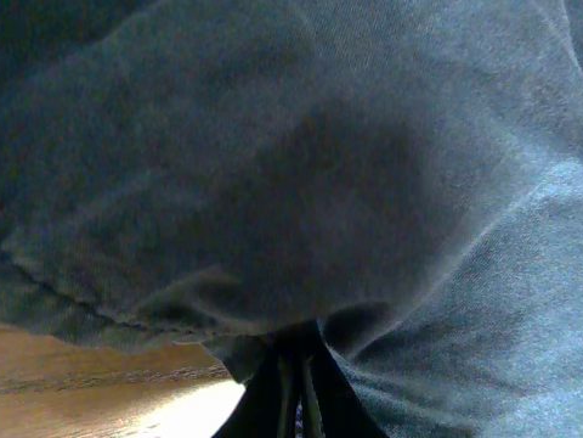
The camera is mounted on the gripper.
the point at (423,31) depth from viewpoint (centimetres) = 10.2
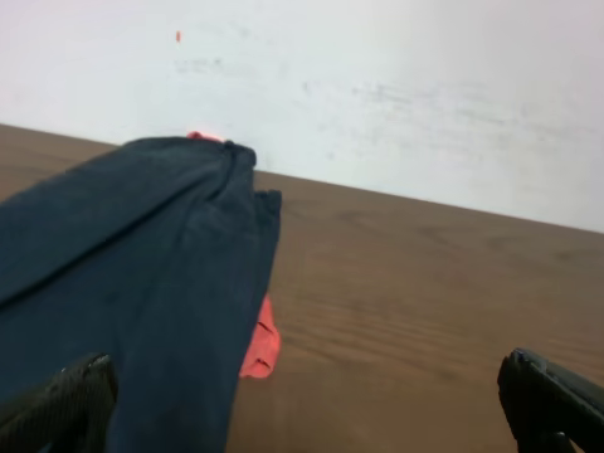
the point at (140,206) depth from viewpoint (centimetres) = 37.1
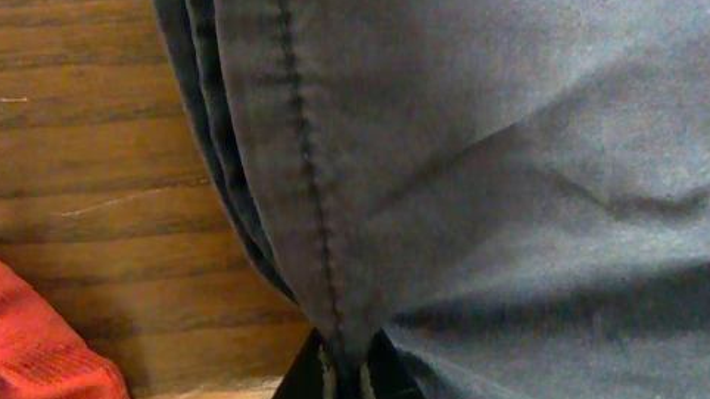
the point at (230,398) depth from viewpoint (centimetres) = 9.7
